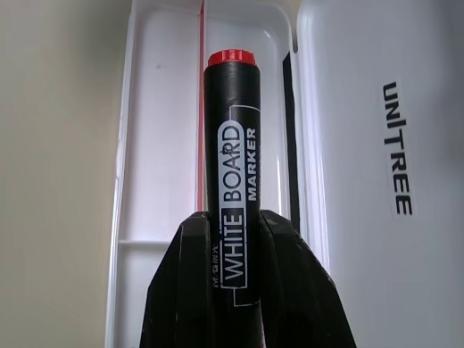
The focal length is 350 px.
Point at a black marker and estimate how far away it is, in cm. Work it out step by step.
Location: (231, 73)
Endpoints: (209, 210), (259, 209)
Size in the image = sqrt((259 - 209)^2 + (210 - 209)^2) = 50 px
Real size ≈ 1.6 cm
Depth = focal length * real size / size in the image = 350 * 1.6 / 50 = 11.2 cm
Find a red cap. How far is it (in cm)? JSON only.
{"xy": [231, 55], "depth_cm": 10.5}
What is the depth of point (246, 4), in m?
0.20
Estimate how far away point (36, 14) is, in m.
0.17
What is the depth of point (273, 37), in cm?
19.5
